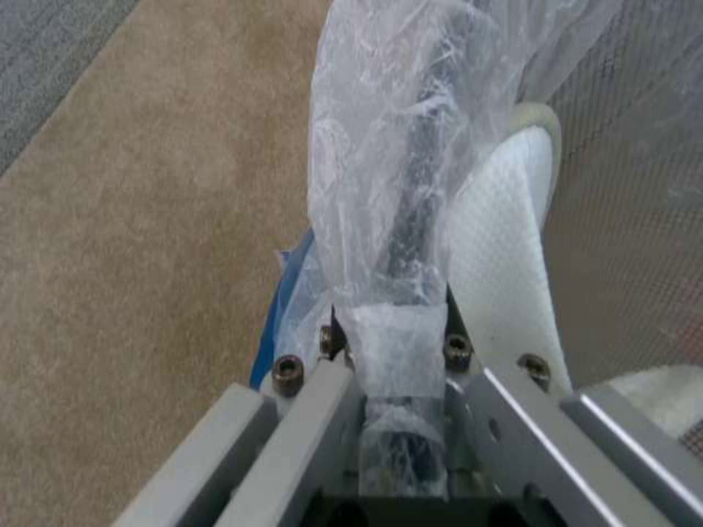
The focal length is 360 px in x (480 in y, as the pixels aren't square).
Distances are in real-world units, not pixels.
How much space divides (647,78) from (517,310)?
10.0 cm

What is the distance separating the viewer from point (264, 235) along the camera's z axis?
421 millimetres

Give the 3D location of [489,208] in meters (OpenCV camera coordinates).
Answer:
(0.054, -0.017, 0.143)

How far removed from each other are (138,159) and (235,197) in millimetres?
130

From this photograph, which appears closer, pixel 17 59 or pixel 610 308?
pixel 610 308

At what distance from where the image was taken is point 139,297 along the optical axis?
376 millimetres

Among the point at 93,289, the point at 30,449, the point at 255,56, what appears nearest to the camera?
the point at 30,449

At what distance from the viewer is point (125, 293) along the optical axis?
37.6 centimetres

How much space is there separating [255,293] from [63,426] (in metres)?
0.20

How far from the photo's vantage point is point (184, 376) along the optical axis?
1.151 ft

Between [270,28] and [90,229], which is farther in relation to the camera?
[270,28]

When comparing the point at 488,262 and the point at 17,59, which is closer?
the point at 488,262

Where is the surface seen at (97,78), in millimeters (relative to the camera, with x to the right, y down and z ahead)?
(-356, -194, 486)

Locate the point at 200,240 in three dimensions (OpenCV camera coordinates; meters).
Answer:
(-0.178, -0.022, 0.409)

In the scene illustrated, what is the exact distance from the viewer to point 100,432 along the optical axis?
1.063 feet

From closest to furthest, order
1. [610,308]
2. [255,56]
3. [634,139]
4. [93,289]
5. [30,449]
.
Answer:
1. [634,139]
2. [610,308]
3. [30,449]
4. [93,289]
5. [255,56]

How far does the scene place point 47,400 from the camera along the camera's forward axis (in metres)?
0.33

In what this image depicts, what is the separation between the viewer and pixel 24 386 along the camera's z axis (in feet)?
1.09

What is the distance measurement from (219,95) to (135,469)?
0.36m

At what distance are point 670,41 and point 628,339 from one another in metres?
0.12

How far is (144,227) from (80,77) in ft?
0.73

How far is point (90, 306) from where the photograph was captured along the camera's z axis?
1.204ft

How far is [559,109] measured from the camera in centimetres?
17.3
